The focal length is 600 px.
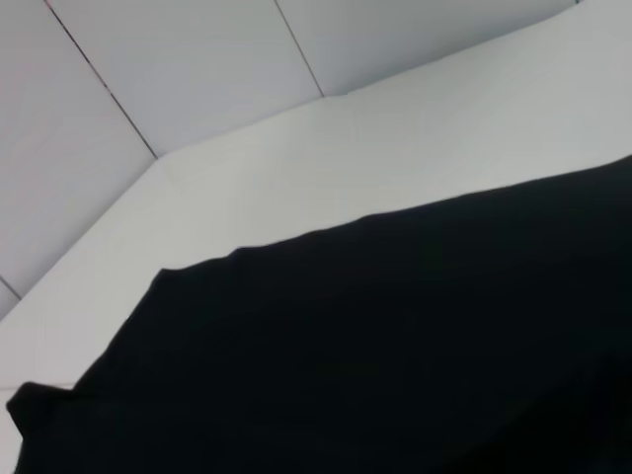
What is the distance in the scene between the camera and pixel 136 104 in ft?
3.575

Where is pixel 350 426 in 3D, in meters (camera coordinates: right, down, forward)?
(0.018, 0.121, 0.389)

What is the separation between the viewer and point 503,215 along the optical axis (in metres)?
0.489

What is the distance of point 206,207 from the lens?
831mm

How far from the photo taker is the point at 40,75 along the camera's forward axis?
987 millimetres

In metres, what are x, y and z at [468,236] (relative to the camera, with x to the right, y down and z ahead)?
(0.120, -0.002, 0.489)

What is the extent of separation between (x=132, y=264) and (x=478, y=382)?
55.5 centimetres

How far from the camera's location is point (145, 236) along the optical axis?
2.810ft

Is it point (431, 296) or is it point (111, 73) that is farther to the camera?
point (111, 73)

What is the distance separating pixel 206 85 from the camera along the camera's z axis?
3.328ft

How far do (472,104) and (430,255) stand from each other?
27.1 cm

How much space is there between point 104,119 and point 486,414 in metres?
0.928

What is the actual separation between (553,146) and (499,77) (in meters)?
0.200

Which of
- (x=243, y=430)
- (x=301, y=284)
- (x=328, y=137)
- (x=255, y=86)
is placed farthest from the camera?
(x=255, y=86)

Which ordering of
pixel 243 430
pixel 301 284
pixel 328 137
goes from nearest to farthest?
pixel 243 430 < pixel 301 284 < pixel 328 137

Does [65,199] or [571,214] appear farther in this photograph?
[65,199]

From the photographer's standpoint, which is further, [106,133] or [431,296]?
[106,133]

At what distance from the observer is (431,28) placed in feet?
2.715

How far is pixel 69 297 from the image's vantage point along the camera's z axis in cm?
81.0

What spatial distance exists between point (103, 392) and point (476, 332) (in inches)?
14.17

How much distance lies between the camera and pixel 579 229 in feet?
1.421

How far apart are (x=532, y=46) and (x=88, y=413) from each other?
635 mm

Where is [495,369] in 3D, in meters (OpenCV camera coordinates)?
(0.106, 0.081, 0.369)
